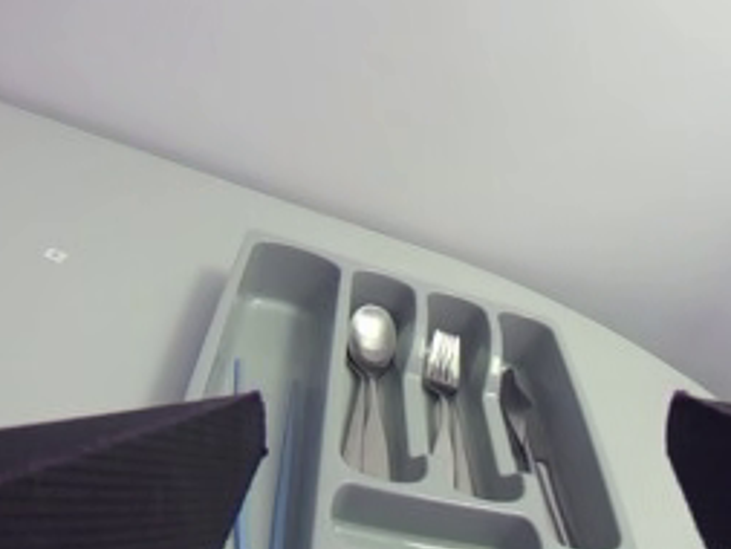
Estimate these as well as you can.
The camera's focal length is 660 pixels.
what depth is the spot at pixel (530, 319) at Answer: Approx. 568mm
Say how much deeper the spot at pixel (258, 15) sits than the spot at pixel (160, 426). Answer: Approx. 613mm
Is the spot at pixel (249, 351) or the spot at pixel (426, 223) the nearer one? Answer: The spot at pixel (249, 351)
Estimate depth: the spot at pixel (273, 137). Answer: Approx. 749mm
